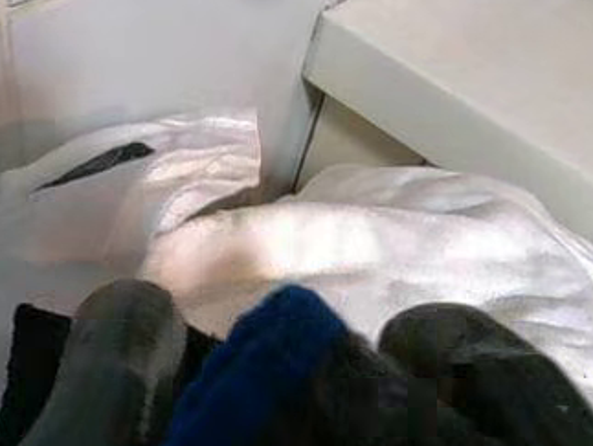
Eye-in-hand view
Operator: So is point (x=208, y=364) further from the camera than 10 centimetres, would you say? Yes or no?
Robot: no
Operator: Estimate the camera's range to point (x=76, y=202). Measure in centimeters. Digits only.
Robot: 17.9
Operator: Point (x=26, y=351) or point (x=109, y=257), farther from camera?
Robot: point (x=109, y=257)
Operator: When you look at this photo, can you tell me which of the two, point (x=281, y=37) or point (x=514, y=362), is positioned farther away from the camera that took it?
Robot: point (x=281, y=37)
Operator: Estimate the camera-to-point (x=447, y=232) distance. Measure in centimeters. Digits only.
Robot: 21.1
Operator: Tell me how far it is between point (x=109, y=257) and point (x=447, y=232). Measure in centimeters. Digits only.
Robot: 9.6
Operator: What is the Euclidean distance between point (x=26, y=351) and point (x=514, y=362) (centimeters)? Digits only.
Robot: 5.9
